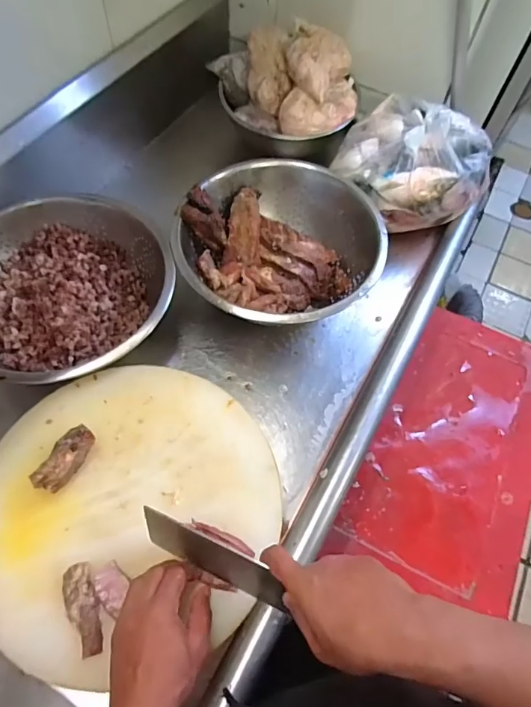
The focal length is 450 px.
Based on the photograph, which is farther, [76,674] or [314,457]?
[314,457]

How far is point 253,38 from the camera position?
34.42 inches

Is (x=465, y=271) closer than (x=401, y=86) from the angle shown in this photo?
No

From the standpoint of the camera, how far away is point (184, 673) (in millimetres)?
401

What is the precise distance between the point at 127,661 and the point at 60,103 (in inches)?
32.61

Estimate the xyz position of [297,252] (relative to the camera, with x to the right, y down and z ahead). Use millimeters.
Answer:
(55, -176, 781)

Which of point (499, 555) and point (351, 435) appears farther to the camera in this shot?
point (499, 555)

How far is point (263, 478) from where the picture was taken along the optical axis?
1.880 ft

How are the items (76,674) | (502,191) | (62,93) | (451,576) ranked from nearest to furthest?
(76,674) < (62,93) < (451,576) < (502,191)

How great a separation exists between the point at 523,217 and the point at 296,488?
2.163 metres

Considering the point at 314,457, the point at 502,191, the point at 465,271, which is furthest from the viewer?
the point at 502,191

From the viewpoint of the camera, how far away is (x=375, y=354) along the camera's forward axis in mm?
760

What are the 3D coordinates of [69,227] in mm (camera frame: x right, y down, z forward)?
(-329, -212, 758)

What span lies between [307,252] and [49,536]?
1.869ft

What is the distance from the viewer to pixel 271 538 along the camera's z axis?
0.542 meters

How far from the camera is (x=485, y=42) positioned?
0.998 m

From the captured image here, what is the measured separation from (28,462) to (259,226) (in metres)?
0.498

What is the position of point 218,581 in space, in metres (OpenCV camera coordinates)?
(-0.052, 0.254, 0.501)

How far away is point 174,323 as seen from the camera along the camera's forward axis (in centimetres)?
78.5

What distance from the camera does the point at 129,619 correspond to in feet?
1.408

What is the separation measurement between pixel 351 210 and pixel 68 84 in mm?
531

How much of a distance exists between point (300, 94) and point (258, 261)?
343mm

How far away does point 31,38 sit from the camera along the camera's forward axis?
742 mm
